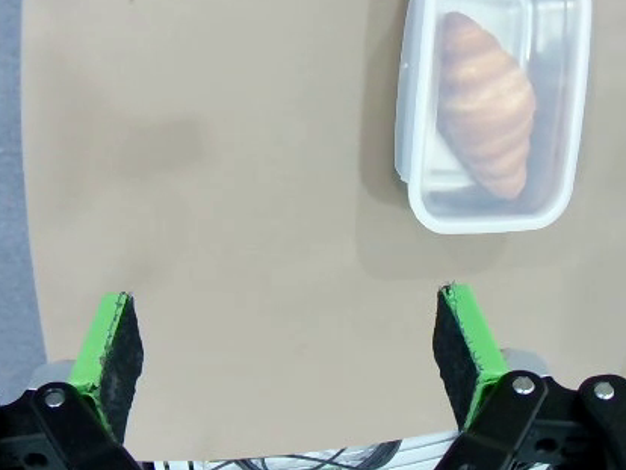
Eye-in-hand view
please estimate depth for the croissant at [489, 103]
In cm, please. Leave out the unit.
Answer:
41.5
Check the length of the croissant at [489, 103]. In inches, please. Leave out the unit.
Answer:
5.0
